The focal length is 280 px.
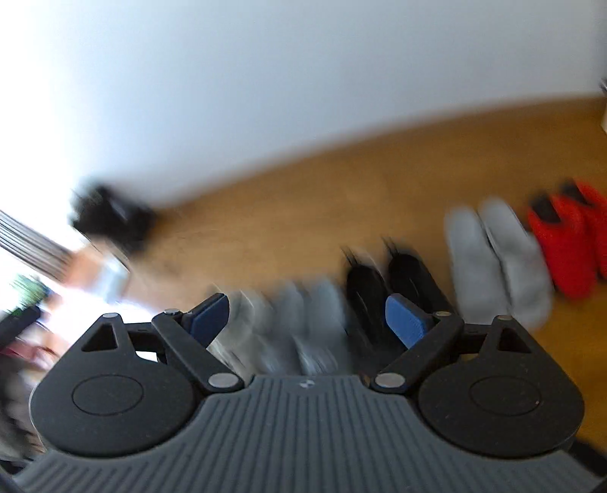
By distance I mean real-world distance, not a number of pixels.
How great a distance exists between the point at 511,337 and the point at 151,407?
0.105 meters

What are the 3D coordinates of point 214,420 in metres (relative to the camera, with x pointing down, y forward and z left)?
(0.036, 0.047, 0.019)

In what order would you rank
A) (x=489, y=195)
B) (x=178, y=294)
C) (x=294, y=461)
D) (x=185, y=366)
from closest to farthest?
(x=294, y=461)
(x=185, y=366)
(x=489, y=195)
(x=178, y=294)

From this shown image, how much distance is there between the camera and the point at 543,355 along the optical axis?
0.058m

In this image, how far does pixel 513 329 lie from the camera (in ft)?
0.246

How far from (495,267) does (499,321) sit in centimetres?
45.4

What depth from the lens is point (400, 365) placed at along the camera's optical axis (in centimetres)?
6.7

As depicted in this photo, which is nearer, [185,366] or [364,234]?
[185,366]

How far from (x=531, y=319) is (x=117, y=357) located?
546 mm

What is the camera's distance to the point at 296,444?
0.143ft

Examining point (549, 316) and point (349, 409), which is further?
point (549, 316)

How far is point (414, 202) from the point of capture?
0.586 meters

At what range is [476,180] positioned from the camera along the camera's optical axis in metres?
0.534

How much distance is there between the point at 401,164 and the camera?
0.635 m

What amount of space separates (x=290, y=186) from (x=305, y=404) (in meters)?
0.750

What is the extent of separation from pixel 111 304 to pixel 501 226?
4.764 ft

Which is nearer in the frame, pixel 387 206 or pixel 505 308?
pixel 505 308

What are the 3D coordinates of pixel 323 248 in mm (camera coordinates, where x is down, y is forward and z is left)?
(11, 649, -30)

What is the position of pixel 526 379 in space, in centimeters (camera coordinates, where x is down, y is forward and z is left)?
(3.5, 5.2, -5.6)

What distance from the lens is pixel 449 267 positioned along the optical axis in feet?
1.648

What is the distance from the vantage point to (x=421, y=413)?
0.165 feet

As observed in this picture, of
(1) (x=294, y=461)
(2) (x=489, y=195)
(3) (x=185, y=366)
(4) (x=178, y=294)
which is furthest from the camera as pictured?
(4) (x=178, y=294)
